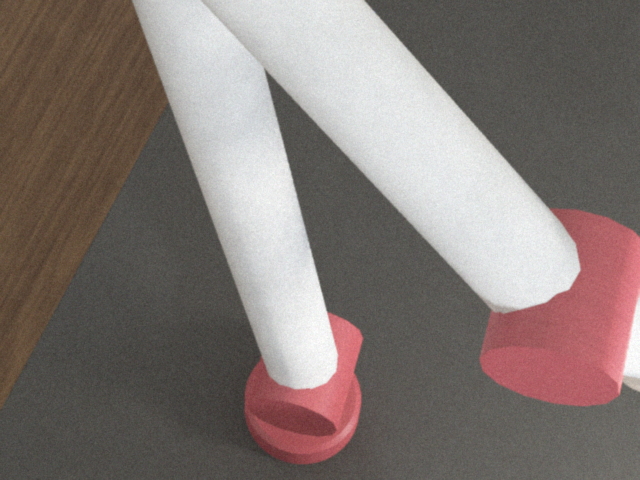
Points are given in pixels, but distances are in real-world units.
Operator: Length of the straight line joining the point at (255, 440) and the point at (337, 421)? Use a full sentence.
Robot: The point at (255, 440) and the point at (337, 421) are 0.4 feet apart.
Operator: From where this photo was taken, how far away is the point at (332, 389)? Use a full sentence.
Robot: The point at (332, 389) lies at roughly 3.9 feet from the camera.
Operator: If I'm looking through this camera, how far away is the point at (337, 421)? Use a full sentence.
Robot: In this image, the depth of the point at (337, 421) is roughly 3.9 feet.
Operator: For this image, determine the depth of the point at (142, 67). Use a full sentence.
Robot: Seen from the camera, the point at (142, 67) lies at a depth of 7.7 feet.
